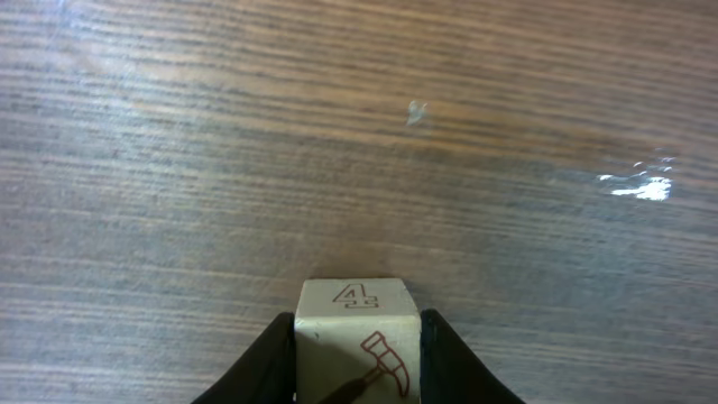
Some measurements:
### What's the range from the camera to the spot at pixel (300, 115) in cm? No need to be exact. Tell me briefly.
Roughly 11 centimetres from the viewpoint.

### Range to the spot at pixel (81, 254) in cm? No need to be exact. Tell me briefly.
Roughly 11 centimetres.

### Looking at this photo, what's the depth of the spot at pixel (321, 310) in cm? No need to be exact. Tell me briefly.
Its depth is about 9 centimetres.

### How far is the spot at pixel (362, 210) from me, looking through this camera in cm? No need to be exact. Tell me briefly.
It's about 11 centimetres away.

### Between the spot at pixel (81, 254) and the spot at pixel (321, 310), what's the distance in cm? No need to be exact. Tell me briefly.
They're about 8 centimetres apart.

### How far away from the viewer does the spot at pixel (109, 93) sit in cm? No need to be exact. Tell me briefly.
Looks like 11 centimetres.

### Give an estimate of the distance between the spot at pixel (672, 31) and the spot at pixel (362, 210). I need it in cm. No need to be exact. Tell me briefly.
Roughly 11 centimetres in a straight line.

### depth from camera for the spot at pixel (86, 36)
I need it in cm. No need to be exact. Tell me briefly.
Its depth is about 10 centimetres.

